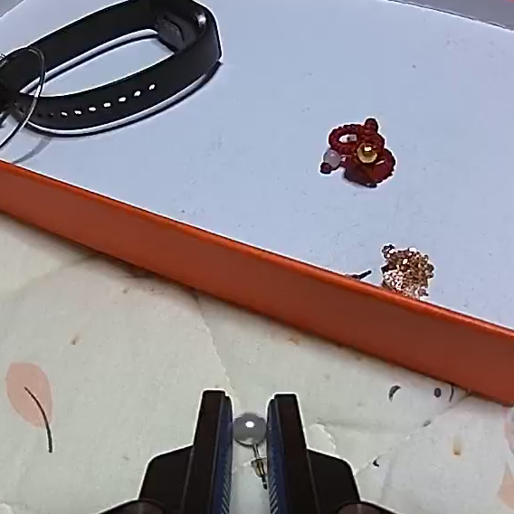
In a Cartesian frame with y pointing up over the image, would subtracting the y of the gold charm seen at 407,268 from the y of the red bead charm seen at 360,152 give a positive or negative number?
positive
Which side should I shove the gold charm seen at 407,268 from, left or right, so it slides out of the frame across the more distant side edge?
right
